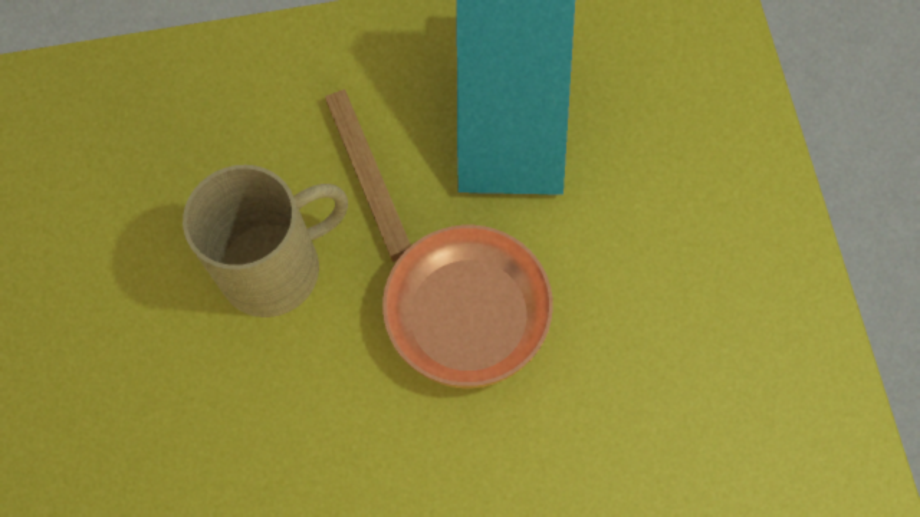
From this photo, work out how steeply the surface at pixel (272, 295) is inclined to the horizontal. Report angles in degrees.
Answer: 90
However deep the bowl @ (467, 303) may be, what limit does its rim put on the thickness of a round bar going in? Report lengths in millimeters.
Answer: 120
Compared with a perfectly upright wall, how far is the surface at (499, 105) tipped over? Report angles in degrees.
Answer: 33
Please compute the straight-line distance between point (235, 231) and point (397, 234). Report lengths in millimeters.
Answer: 128
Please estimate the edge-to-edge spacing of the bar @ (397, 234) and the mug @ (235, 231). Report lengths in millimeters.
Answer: 29
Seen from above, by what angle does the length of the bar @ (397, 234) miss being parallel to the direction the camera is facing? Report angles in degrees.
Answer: 18
